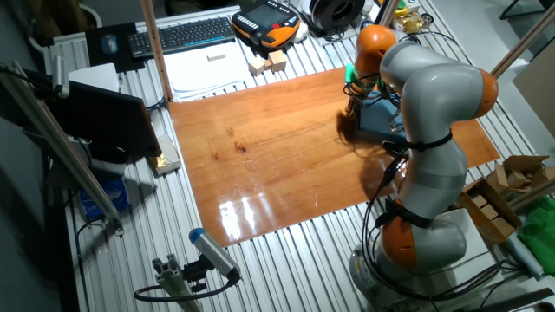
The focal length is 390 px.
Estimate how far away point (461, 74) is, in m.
0.855
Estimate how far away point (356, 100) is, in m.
1.445
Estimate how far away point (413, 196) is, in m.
0.948
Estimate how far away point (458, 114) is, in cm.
87.1
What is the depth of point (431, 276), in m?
0.988
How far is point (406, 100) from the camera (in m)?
0.886
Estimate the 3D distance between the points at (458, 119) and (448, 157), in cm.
8.8
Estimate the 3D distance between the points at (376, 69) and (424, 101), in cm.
42.3
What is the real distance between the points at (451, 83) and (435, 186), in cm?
23.8
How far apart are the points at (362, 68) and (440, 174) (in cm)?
49.7
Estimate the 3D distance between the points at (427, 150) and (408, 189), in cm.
11.6
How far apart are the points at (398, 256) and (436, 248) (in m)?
0.093
